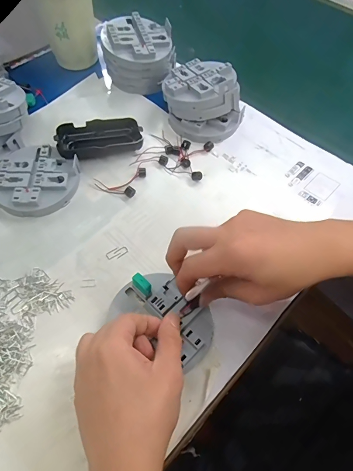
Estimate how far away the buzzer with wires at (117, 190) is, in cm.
41.6
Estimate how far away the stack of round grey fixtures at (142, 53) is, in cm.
50.1
